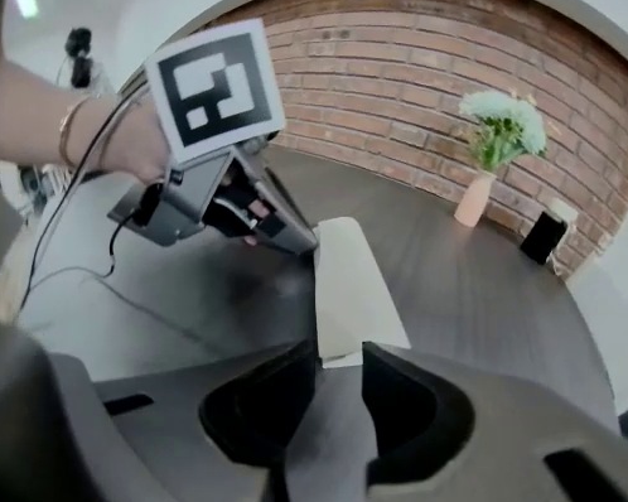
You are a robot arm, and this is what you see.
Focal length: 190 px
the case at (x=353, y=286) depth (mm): 148
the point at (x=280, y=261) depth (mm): 203
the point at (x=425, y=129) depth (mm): 432
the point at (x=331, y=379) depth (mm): 115
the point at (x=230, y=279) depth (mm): 176
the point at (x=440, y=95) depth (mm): 362
